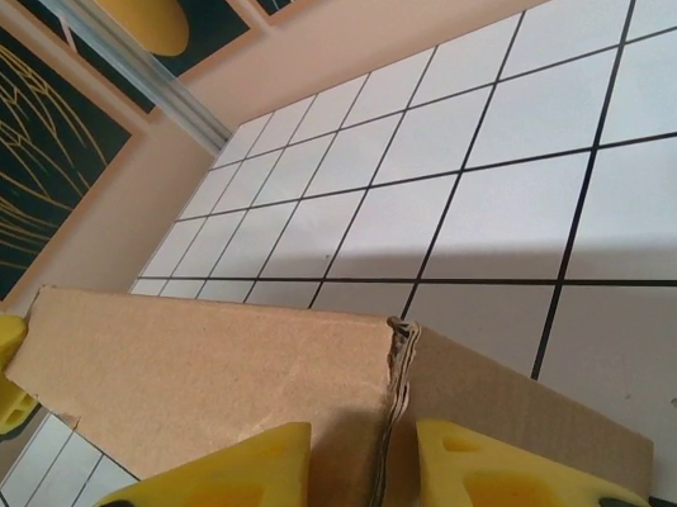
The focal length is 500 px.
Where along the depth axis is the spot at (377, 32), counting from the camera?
Approximately 574 millimetres.
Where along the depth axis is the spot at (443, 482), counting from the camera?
Approximately 66 millimetres.
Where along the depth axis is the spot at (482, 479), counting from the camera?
Approximately 69 millimetres.
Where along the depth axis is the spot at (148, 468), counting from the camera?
Approximately 128 millimetres.
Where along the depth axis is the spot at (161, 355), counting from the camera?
Approximately 149 millimetres.
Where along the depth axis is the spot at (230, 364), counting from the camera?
Approximately 123 millimetres.
